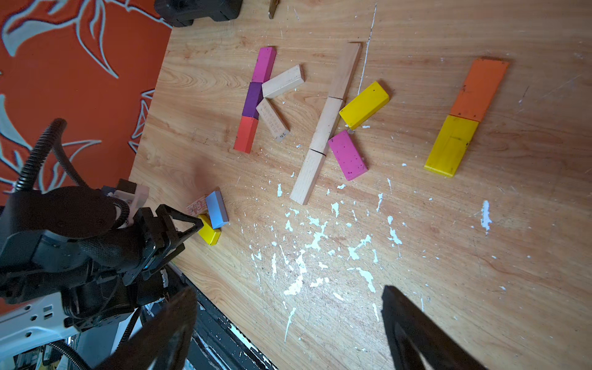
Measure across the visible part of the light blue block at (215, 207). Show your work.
Actual size ≈ 6.4 cm
Edges: (211, 193), (221, 227)
Apparent size = √((221 − 211)² + (227 − 193)²) = 35 px
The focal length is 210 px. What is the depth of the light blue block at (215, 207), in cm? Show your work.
Distance from the camera = focal length × actual size / apparent size = 210 × 6.4 / 35 = 38.4 cm
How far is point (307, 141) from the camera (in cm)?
33.0
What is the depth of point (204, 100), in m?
0.465
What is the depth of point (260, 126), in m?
0.379
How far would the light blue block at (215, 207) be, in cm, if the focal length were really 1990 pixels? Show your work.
Distance from the camera = focal length × actual size / apparent size = 1990 × 6.4 / 35 = 363.9 cm
